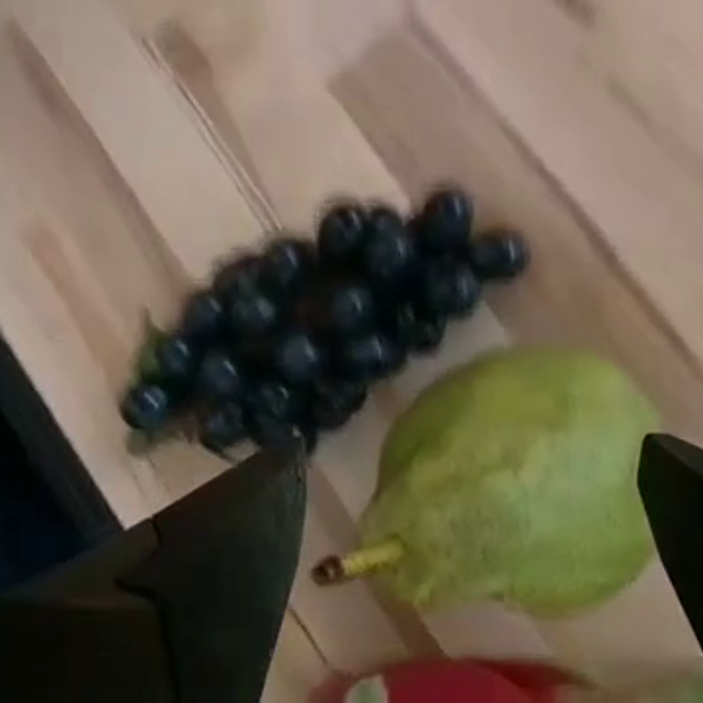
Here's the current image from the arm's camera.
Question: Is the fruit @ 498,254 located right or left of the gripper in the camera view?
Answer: right

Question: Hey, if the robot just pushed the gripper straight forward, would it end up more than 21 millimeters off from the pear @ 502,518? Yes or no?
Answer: Yes.

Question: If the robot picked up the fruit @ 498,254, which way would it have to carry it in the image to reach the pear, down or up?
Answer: down

